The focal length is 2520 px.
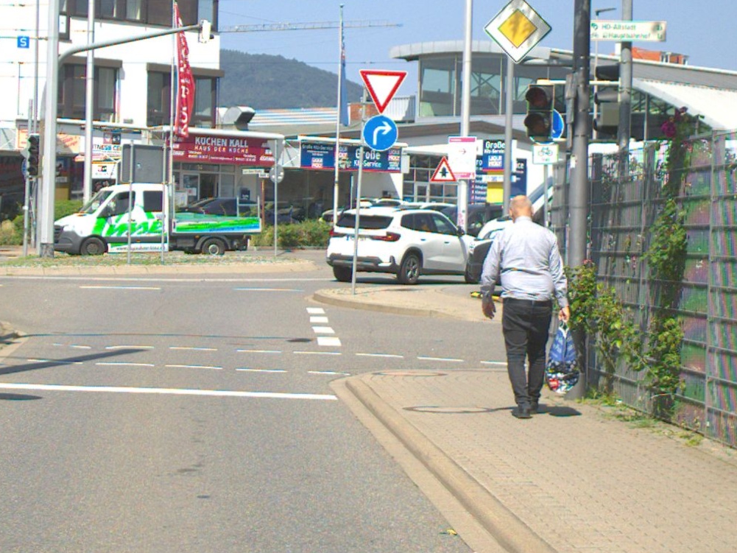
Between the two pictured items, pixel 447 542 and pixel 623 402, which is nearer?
pixel 447 542

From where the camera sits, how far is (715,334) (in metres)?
17.8

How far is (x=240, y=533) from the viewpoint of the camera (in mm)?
12126

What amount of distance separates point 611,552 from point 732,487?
2.89 m

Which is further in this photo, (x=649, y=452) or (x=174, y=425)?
(x=174, y=425)

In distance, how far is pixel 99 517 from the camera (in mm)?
12737

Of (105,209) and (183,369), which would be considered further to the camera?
(105,209)

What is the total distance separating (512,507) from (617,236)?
907 centimetres

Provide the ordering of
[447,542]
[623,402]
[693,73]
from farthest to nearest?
[693,73] → [623,402] → [447,542]

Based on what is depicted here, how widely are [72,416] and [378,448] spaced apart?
2.81 meters

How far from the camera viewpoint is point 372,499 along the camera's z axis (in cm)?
1380

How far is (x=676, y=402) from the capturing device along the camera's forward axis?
19071 mm

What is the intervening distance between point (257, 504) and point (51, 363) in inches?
441

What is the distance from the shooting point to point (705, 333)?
18.0 meters

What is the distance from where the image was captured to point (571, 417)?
19087 millimetres

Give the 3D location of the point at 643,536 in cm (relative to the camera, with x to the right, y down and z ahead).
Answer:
(128, 120, 1187)

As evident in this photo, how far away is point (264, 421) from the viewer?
1880cm

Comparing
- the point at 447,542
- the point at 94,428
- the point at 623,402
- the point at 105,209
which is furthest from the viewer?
the point at 105,209

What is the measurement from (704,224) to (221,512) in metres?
6.14

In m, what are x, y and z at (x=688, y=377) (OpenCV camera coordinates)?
(2.27, 0.71, 18.02)

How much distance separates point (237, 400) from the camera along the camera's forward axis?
20.7m

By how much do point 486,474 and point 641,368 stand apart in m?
6.14

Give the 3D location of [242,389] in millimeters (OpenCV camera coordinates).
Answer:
(-1107, 988, 22118)
